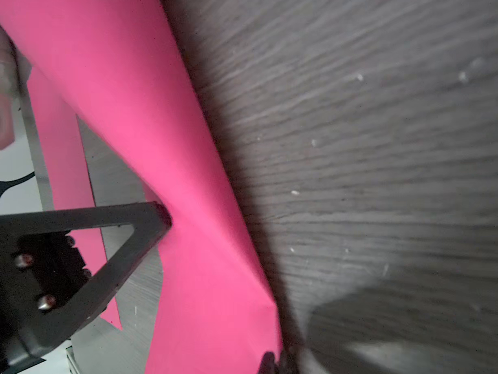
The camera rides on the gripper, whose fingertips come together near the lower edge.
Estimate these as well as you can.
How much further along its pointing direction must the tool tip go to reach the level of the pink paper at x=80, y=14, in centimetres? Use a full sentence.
The pink paper at x=80, y=14 lies ahead of the gripper tips, along the gripper axis, by 5.5 cm.
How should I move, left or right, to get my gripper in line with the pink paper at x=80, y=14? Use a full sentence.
With the gripper as reference, the pink paper at x=80, y=14 sits to the left.
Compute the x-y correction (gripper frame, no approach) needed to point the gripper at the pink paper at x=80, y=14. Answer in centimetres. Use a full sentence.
To line the gripper up with the pink paper at x=80, y=14 in its own frame, it should move 7.5 cm to the left and 10.3 cm up.
